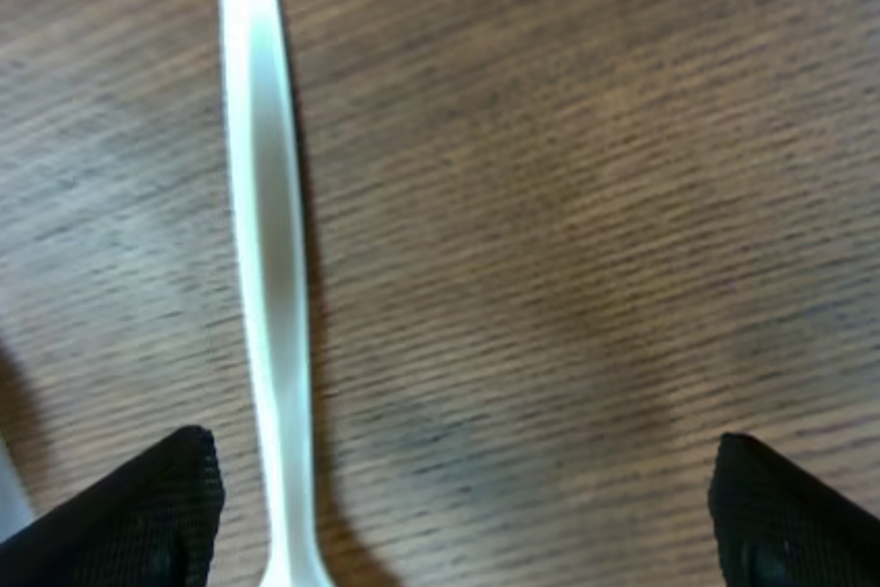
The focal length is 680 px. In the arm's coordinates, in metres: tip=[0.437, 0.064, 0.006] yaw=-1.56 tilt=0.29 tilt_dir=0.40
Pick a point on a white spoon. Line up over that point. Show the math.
White spoon: pixel (256, 81)
Going straight down, the gripper lands at: (476, 409)
Error right in the picture ≈ -0.035 m
Error up in the picture ≈ 0.053 m
Picture right, in the arm's axes = (cos(yaw), sin(yaw)) = (cos(-1.56), sin(-1.56)) = (0.011, -1.000)
Picture up, in the arm's axes = (-sin(yaw), cos(yaw)) = (1.000, 0.011)
Move = error right * picture right + error up * picture up = -0.035 * (0.011, -1.000) + 0.053 * (1.000, 0.011) = (0.053, 0.036) m
Target = tip + move = (0.437, 0.064) + (0.053, 0.036) = (0.490, 0.100) m
Distance to move = sqrt(0.053^2 + 0.036^2) = 0.064 m
Lined up already (within 0.02 m)? 0.064 >= 0.02, so no
